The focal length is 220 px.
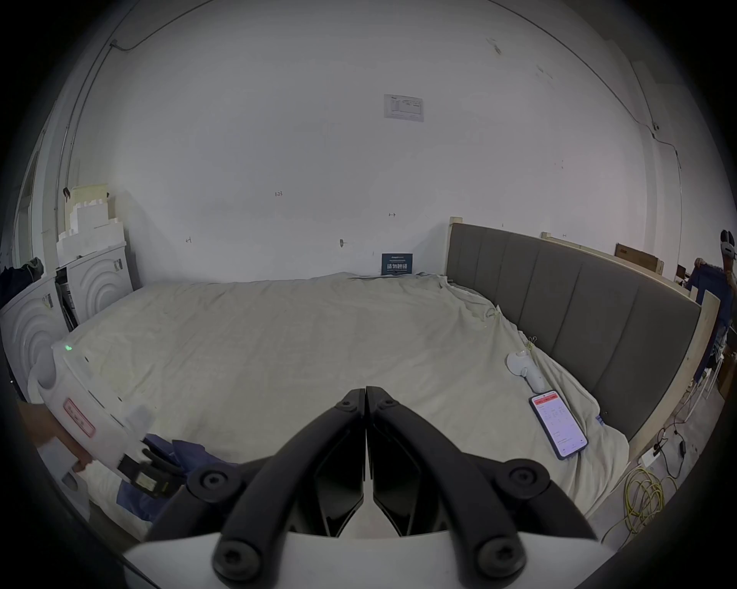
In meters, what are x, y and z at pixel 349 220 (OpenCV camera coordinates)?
(-0.102, -0.400, 1.121)

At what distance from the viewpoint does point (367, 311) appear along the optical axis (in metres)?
0.74

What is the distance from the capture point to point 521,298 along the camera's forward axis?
56.3cm

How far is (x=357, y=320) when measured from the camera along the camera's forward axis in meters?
0.68

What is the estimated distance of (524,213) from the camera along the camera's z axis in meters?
1.17

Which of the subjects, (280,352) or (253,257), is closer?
(280,352)

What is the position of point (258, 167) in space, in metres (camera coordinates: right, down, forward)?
(-0.600, -0.690, 0.953)

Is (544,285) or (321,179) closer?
(544,285)

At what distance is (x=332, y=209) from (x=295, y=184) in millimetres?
247

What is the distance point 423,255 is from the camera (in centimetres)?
123.0

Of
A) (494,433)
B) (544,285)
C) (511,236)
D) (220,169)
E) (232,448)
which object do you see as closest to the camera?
(232,448)

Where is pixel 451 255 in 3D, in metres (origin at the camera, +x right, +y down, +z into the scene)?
(0.432, -0.208, 1.073)

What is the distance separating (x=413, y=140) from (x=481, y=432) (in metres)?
1.28

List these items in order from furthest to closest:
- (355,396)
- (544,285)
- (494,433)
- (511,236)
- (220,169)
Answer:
(220,169) → (511,236) → (544,285) → (494,433) → (355,396)

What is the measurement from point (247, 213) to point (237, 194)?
132 mm

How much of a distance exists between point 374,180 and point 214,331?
1011mm

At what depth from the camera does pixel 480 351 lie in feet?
1.67

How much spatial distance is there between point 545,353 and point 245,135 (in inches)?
62.87

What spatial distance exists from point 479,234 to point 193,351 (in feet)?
3.60

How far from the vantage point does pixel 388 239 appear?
117.7 cm

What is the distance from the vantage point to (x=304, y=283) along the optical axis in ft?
3.40

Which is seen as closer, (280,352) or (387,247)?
(280,352)

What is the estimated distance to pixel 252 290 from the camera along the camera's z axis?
939mm
